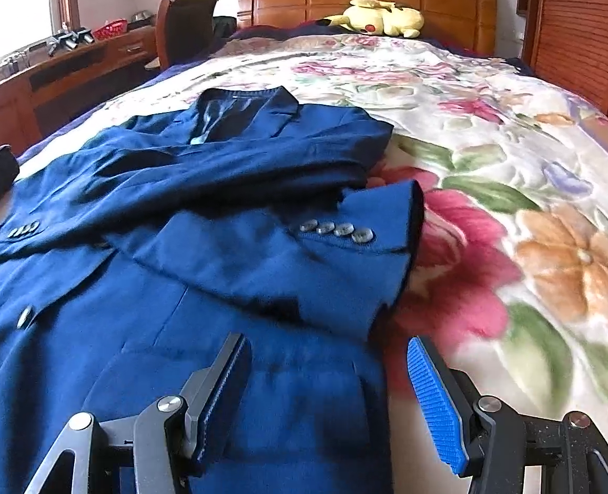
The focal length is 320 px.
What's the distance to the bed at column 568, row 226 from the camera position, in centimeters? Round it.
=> about 23 centimeters
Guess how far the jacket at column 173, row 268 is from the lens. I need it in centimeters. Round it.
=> about 20 centimeters
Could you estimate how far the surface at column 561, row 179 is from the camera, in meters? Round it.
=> about 0.30 meters
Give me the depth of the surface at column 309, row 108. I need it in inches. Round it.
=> about 18 inches
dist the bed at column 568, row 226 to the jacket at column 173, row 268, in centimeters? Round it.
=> about 33 centimeters
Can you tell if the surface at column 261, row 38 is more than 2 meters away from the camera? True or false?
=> false
